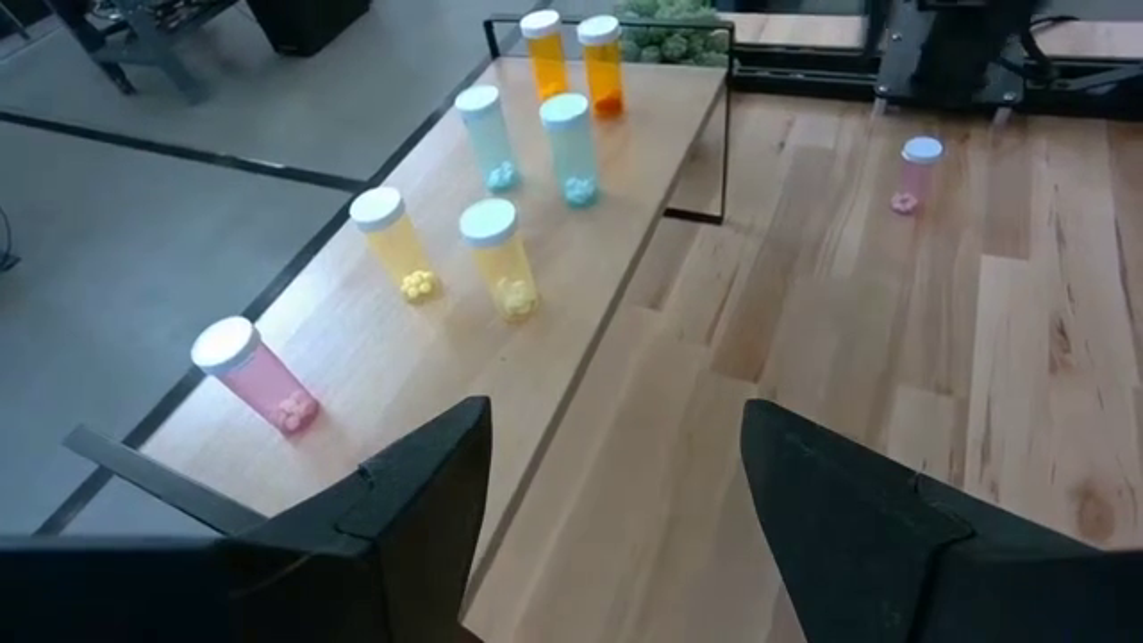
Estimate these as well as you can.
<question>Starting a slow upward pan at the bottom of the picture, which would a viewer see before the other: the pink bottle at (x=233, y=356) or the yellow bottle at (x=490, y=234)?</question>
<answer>the pink bottle</answer>
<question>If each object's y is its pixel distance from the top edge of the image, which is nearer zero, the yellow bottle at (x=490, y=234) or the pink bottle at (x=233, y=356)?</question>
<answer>the yellow bottle</answer>
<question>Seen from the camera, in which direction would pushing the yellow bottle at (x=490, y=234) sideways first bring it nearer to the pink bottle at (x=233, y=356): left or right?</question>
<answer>left</answer>
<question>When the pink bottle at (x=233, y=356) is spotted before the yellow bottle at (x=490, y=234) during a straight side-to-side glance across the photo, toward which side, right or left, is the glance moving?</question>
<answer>right</answer>
